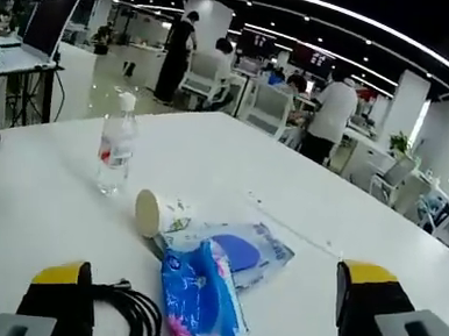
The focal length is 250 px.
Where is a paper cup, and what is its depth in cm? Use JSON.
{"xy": [159, 215], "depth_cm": 33.1}
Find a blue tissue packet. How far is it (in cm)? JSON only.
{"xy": [201, 304], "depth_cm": 24.7}
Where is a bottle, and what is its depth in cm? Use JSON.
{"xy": [119, 129], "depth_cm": 36.9}
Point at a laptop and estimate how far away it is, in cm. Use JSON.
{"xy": [34, 59], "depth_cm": 55.0}
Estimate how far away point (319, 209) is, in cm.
63.8
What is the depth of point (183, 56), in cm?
353.7
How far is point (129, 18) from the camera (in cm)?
502.8
